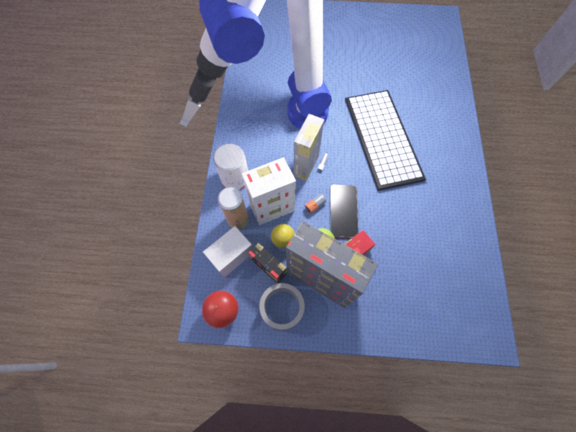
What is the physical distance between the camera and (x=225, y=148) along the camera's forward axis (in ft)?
2.61

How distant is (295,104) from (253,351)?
3.773 feet

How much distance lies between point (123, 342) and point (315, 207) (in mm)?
1288

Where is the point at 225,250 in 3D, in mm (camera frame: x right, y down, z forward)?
(-140, 76, 753)

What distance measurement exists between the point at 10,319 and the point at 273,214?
5.322ft

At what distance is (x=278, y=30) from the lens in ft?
3.58

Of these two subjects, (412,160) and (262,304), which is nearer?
(262,304)

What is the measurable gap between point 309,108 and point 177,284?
3.927ft

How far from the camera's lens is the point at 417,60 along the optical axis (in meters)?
1.04

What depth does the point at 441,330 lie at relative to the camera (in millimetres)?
748

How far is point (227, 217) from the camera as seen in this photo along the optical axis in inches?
30.36

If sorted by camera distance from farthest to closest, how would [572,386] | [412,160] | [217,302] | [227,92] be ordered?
1. [572,386]
2. [227,92]
3. [412,160]
4. [217,302]

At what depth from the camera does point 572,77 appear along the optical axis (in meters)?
2.17

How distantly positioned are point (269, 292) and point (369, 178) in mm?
398

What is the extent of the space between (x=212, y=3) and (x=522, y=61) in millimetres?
2461

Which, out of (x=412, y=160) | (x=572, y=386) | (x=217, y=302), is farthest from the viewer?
(x=572, y=386)

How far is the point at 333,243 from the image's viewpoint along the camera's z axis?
1.986 feet

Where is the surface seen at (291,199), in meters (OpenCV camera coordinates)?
(0.007, -0.037, 0.782)

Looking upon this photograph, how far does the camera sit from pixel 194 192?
1.88 meters

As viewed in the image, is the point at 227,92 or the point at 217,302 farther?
the point at 227,92

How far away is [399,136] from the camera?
3.014ft

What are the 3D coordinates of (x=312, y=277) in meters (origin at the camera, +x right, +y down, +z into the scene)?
(0.050, 0.124, 0.683)
